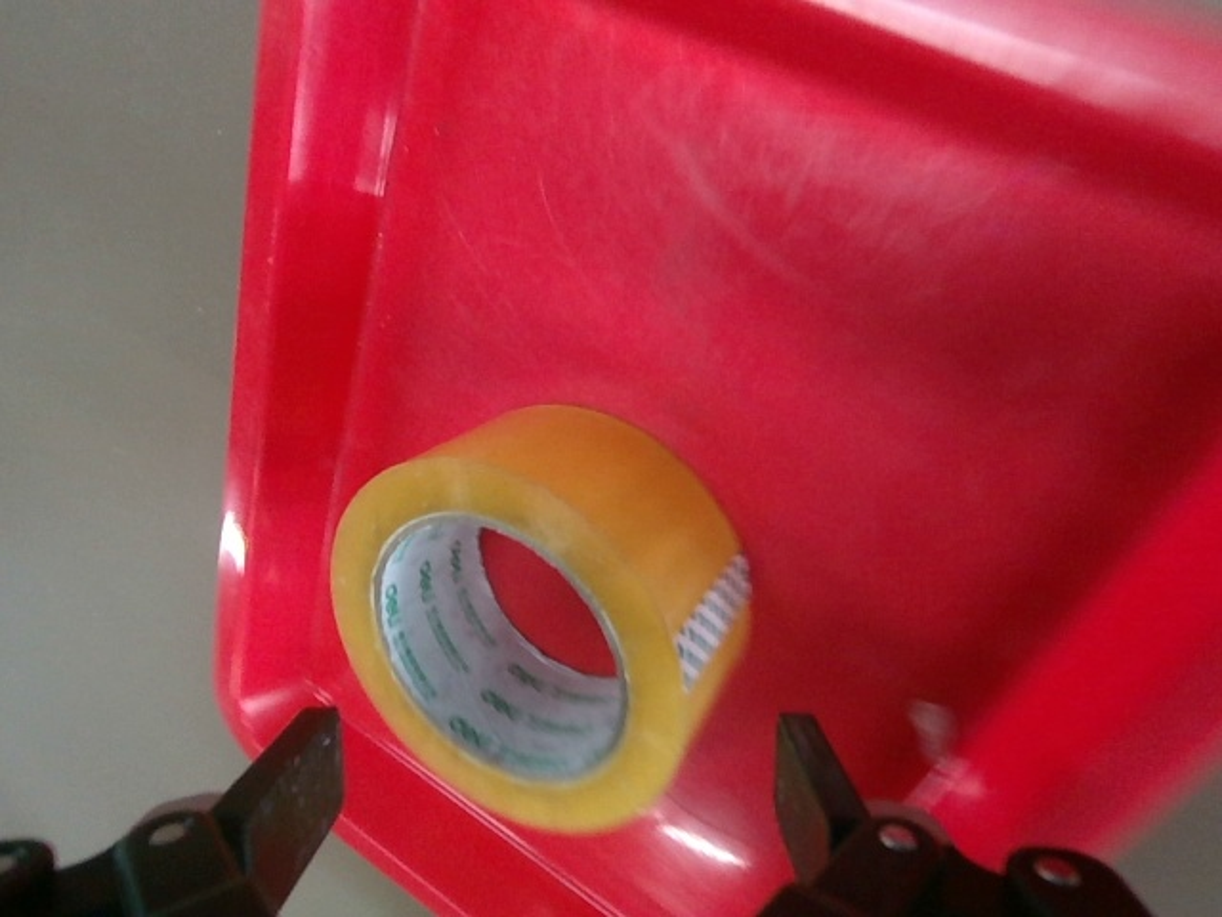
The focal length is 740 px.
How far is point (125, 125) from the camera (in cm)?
26.5
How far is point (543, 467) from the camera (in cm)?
18.2
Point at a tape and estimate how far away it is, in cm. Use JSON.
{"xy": [545, 612], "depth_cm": 24.9}
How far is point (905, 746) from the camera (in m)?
0.21
